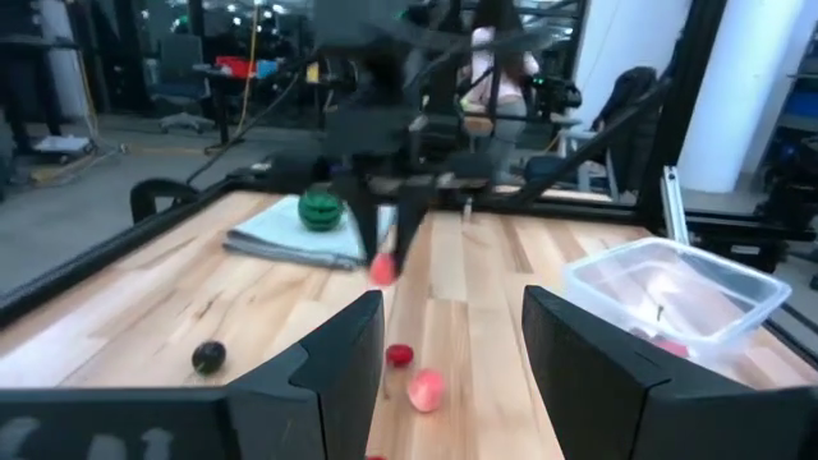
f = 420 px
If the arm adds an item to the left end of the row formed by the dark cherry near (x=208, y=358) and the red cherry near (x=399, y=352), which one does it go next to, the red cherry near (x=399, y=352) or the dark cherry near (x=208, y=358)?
the dark cherry
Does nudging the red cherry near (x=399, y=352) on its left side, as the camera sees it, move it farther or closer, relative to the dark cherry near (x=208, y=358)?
farther
